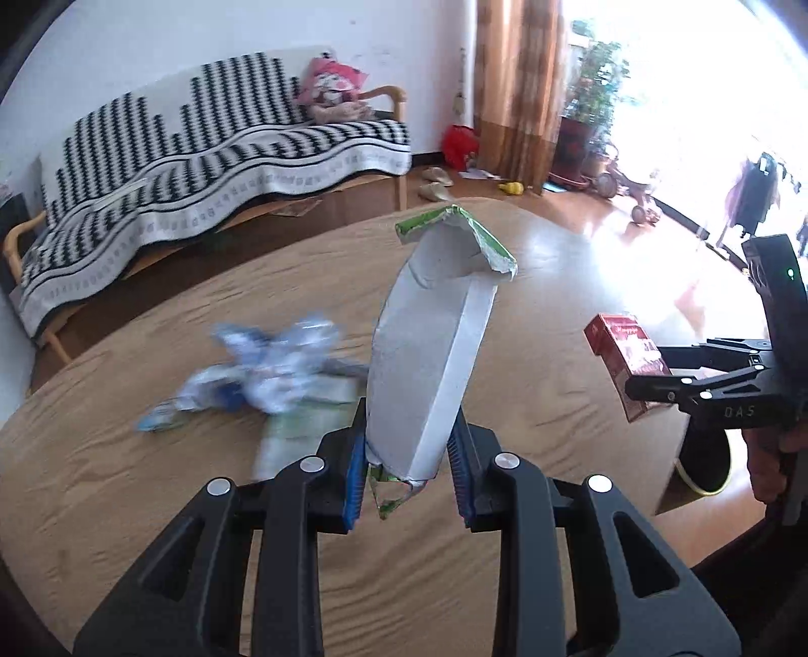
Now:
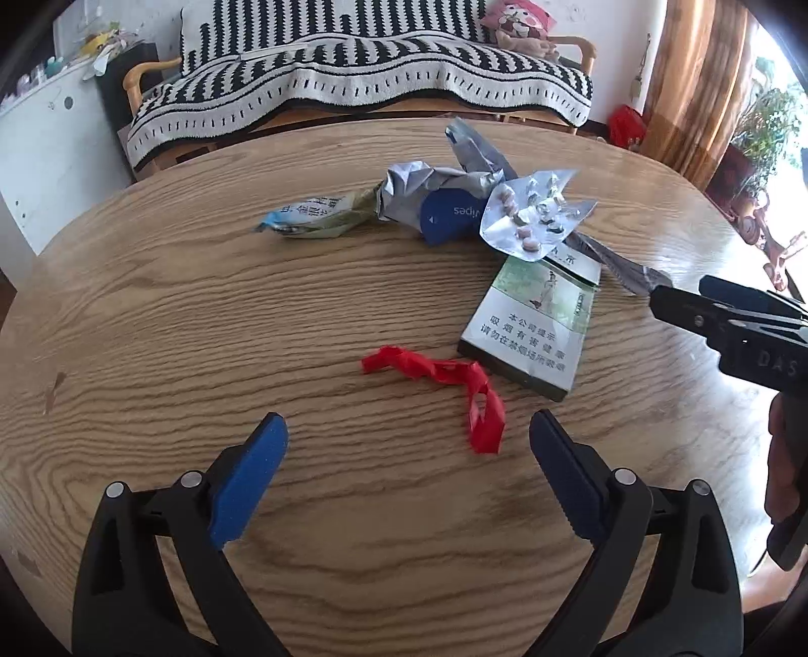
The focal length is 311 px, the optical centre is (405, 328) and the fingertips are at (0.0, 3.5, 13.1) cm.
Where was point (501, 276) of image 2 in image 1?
[274, 428]
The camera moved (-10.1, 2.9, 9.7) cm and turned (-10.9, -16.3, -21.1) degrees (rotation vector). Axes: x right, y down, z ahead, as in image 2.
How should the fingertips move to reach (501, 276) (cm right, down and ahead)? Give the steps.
In image 1: (274, 428)
Lens distortion: too large to triangulate
Estimated depth ≈ 15.6 cm
Right of the camera ≈ 5.0 cm
Down from the camera ≈ -2.7 cm
From the fingertips = (right, down, depth) - fingertips = (5.0, -2.7, 15.6) - (0.0, 3.5, 13.1) = (5.0, -6.2, 2.5) cm
Is that point where the fingertips would close? no
